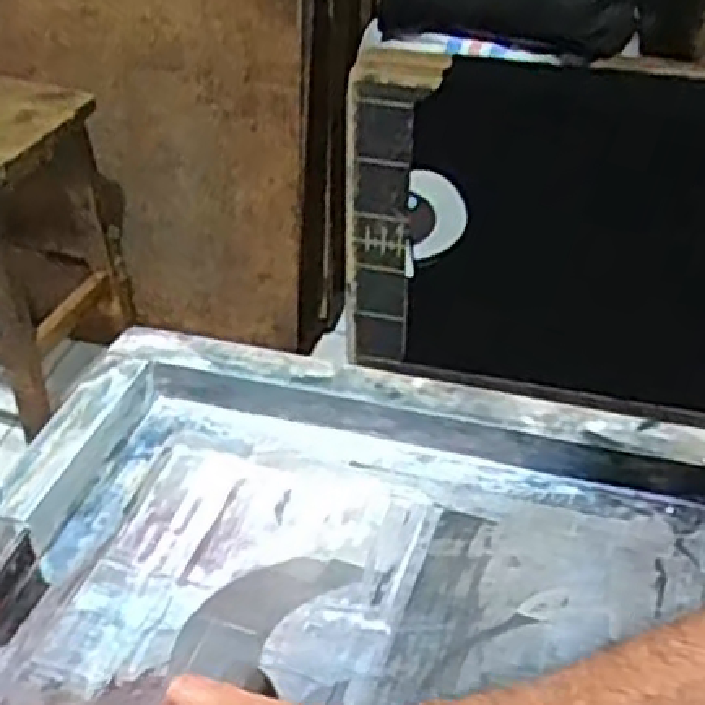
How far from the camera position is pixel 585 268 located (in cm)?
173.6

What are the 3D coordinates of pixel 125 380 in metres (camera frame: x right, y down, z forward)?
(-0.158, 0.021, 0.699)

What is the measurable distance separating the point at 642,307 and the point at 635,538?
1242 millimetres

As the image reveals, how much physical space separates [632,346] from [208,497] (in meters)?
1.332

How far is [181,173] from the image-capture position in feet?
5.777

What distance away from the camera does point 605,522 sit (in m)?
0.612

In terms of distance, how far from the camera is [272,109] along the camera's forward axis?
1682mm

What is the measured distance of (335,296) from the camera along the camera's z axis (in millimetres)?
1927

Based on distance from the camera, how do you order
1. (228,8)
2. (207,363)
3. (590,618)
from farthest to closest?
(228,8) → (207,363) → (590,618)

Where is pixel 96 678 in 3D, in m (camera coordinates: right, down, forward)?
(-0.141, 0.181, 0.543)

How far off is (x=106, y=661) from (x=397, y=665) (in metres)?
0.163

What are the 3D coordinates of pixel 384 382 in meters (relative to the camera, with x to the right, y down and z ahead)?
(0.022, 0.022, 0.679)

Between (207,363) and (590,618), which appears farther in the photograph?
(207,363)

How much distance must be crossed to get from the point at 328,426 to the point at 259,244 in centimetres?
114.8

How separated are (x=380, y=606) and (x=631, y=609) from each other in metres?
0.144

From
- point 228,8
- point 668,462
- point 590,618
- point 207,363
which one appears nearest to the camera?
point 590,618

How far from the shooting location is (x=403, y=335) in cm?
185.8

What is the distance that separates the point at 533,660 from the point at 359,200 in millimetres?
1250

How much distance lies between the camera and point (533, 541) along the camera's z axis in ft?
1.978

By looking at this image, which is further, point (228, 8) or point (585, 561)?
point (228, 8)

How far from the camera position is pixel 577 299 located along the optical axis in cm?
177.5

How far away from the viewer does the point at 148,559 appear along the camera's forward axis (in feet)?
1.988
